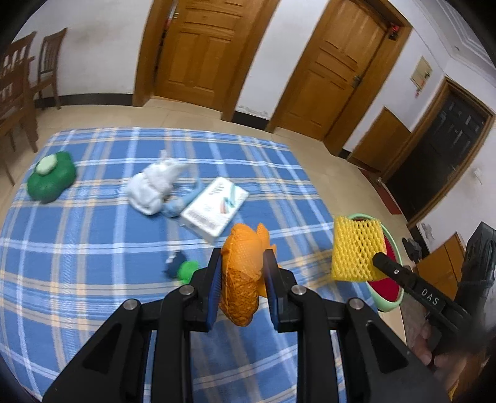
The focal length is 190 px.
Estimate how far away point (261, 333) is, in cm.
16.5
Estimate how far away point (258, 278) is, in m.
0.10
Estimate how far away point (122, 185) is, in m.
0.22
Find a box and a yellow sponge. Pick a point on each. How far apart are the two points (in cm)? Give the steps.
Box: at (210, 211), depth ≈ 22.3 cm
Yellow sponge: at (357, 240), depth ≈ 19.0 cm
Difference across the image ≈ 17.3 cm
Depth difference = 22.3 - 19.0 = 3.3 cm
Straight-line distance = √(difference across the image² + depth difference²) = √(17.3² + 3.3²) = 17.6 cm
